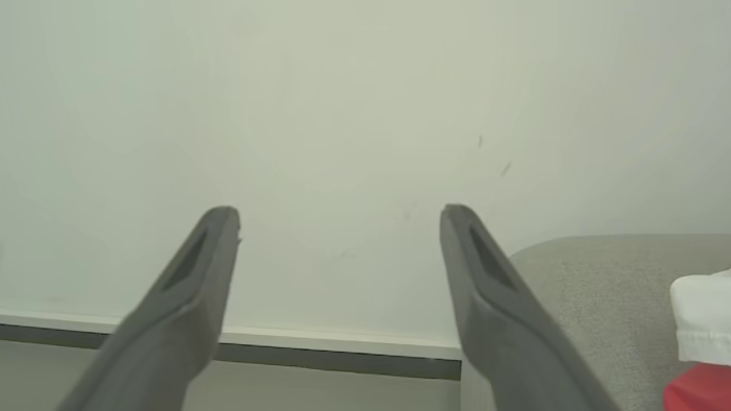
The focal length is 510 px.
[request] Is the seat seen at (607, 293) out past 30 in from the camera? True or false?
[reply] False
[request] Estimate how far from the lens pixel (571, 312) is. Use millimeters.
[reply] Roughly 396 mm from the viewpoint.
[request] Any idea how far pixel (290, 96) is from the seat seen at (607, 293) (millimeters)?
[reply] The distance is about 413 mm.
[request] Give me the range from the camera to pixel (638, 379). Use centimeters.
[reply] Maybe 32.2 cm.
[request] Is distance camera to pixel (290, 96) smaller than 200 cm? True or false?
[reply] True
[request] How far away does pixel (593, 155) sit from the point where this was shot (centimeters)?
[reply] Its depth is about 59.4 cm.
